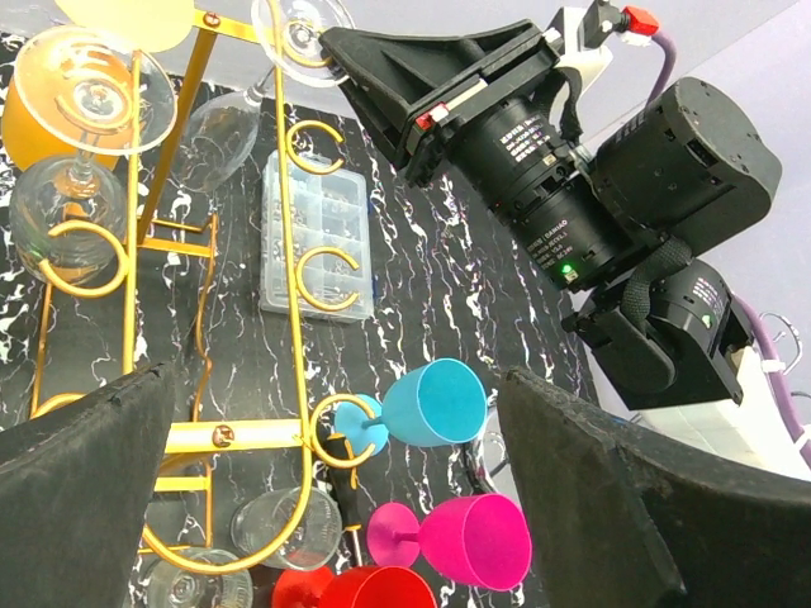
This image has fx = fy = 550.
How much approach distance remains between the fingertips and the gold rack at (200, 437) (centimetres)?
2.2 cm.
How far does the gold rack at (200, 437) sit to either side of the jaws (centimetres)?
5.6 cm left.
